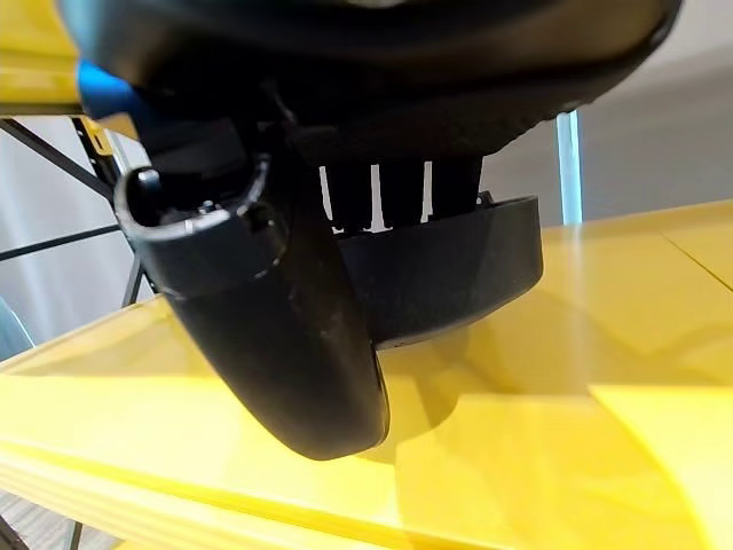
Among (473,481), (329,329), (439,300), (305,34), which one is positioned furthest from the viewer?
(473,481)

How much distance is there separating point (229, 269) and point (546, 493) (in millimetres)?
129

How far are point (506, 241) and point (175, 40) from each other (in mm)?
86

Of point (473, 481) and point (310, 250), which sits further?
point (473, 481)

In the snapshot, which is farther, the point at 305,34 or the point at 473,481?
the point at 473,481

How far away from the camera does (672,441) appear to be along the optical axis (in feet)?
0.407

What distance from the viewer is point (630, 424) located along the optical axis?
5.28 inches

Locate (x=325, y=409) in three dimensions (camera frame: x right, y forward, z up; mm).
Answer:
(-8, 67, -24)

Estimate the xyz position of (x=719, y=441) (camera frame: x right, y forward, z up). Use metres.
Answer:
(0.125, 0.119, -0.056)

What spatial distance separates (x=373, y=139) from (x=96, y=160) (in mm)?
796

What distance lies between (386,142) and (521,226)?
0.054 metres

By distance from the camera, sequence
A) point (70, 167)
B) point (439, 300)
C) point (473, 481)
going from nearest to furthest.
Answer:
point (439, 300)
point (473, 481)
point (70, 167)

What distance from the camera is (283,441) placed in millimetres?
75

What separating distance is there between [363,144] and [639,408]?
0.507ft

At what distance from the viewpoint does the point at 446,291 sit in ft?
0.301

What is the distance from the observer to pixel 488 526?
0.112 m

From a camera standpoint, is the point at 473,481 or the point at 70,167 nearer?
the point at 473,481

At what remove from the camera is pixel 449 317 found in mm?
93

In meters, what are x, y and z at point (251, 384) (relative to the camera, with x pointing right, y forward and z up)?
(-0.021, 0.063, -0.018)

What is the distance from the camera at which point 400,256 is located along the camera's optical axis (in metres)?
0.087

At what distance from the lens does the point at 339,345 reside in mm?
64

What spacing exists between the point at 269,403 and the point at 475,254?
64 mm

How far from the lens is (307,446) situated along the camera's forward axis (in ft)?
0.243
